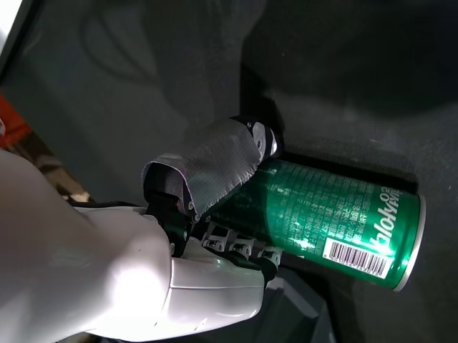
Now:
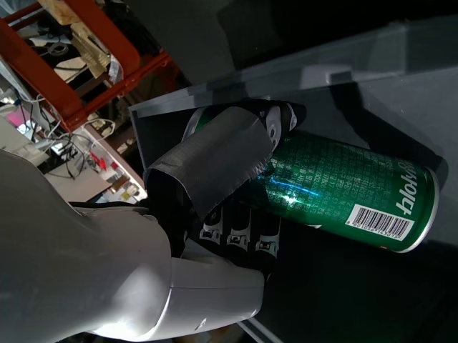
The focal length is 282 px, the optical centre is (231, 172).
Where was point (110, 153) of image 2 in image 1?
out of view
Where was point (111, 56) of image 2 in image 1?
out of view
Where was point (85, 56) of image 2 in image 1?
out of view
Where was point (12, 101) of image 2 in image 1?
out of view
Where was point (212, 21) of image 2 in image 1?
[108, 176]
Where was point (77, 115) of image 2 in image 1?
out of view
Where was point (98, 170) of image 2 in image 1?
out of view
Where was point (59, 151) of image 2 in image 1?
out of view
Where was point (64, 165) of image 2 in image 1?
out of view
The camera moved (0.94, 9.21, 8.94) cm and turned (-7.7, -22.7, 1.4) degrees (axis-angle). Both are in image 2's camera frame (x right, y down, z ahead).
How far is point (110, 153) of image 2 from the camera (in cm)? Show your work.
Same point in image 1: out of view, so can't triangulate
Depth ≈ 123.7 cm
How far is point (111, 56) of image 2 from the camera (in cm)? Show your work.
Same point in image 1: out of view, so can't triangulate
Depth ≈ 103.6 cm
